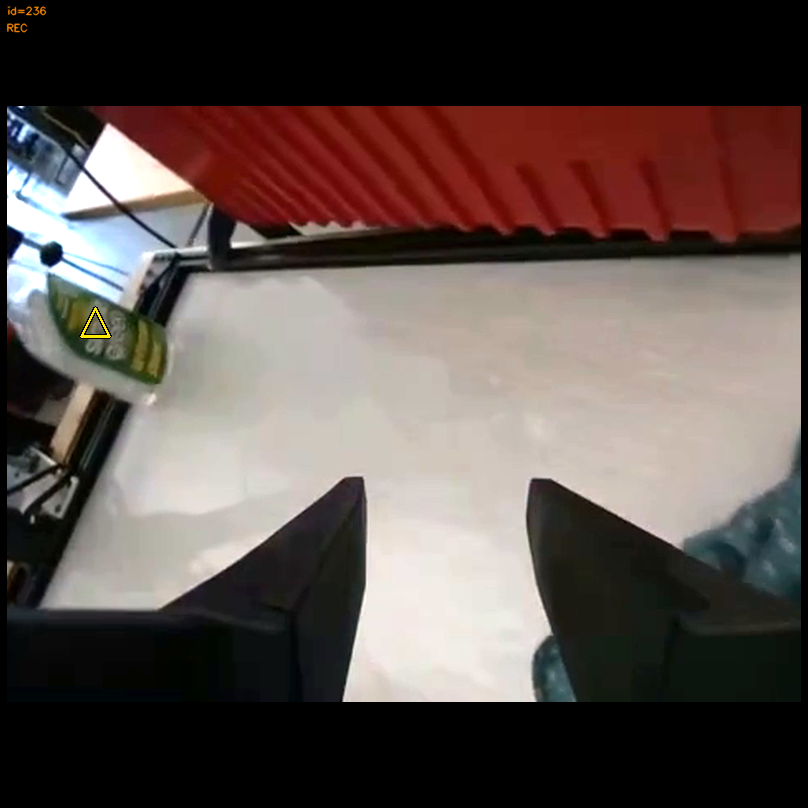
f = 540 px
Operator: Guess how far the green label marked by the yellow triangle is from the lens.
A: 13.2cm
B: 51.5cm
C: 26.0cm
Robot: B: 51.5cm
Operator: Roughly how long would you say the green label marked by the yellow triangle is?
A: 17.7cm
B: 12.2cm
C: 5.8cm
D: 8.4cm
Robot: B: 12.2cm
